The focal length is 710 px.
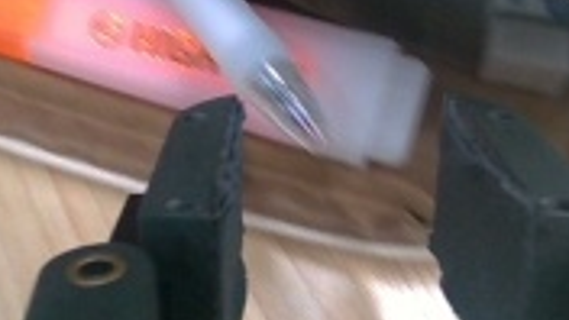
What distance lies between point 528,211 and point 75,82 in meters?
0.108

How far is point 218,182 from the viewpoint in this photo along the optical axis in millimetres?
78

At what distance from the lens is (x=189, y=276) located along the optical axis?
0.074m

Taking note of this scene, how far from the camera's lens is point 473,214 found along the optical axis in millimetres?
88

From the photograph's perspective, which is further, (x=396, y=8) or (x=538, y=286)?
(x=396, y=8)

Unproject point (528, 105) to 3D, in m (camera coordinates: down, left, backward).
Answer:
(-0.012, -0.053, -0.154)

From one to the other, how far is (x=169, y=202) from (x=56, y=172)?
9.1 centimetres

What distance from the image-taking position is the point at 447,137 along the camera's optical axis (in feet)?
0.312

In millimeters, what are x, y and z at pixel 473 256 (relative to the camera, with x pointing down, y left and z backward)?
(12, -24, -89)

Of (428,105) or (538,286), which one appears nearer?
(538,286)

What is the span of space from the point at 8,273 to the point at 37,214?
13 millimetres

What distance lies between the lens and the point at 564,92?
0.152 m

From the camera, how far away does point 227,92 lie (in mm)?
140

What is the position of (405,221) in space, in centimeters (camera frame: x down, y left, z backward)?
(1.2, -2.4, -14.1)

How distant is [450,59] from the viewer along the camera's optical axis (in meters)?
0.159

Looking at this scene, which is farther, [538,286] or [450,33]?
[450,33]

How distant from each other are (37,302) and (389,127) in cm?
8.3

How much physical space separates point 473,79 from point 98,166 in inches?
3.33

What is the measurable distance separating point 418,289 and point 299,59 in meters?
0.054

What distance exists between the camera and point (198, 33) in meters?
0.110

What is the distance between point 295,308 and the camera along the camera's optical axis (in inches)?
5.76
